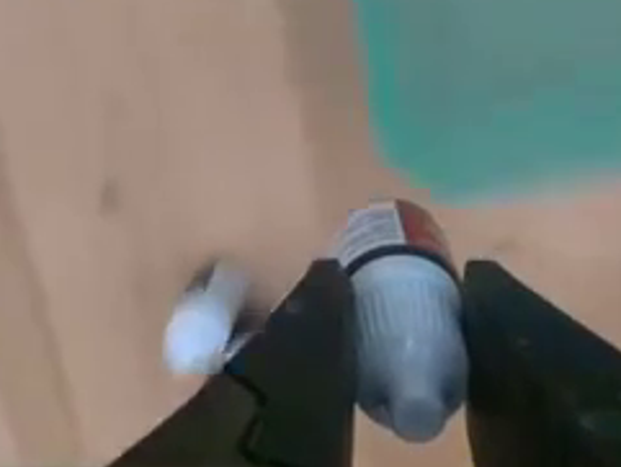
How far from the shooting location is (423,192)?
257mm

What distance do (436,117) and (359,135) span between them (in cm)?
2.4

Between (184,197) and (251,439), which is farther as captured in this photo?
(184,197)

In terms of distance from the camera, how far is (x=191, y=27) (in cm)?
24.4

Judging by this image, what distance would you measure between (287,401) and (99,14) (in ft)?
0.659

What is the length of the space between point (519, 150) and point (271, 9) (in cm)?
8.5

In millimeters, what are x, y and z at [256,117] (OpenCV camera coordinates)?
(-16, -35, 252)

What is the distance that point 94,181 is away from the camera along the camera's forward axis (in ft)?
0.856

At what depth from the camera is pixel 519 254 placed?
261 mm

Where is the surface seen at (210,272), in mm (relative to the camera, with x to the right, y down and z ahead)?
(-32, 12, 268)

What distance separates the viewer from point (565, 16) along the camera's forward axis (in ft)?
0.779

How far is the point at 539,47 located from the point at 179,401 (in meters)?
0.162

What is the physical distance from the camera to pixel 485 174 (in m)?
0.254

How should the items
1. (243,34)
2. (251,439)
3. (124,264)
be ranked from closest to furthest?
(251,439) < (243,34) < (124,264)

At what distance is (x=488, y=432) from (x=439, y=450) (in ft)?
0.657

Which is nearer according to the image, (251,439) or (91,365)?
(251,439)

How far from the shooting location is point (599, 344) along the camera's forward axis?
0.080 m

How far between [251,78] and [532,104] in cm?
8.4

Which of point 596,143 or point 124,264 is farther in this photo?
point 124,264

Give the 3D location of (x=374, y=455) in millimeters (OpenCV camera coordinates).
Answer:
(22, 74, 286)

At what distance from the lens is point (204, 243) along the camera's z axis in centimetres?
26.6

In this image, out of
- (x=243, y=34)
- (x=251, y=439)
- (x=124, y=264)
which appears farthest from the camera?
(x=124, y=264)

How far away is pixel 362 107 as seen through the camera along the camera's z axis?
0.817 feet
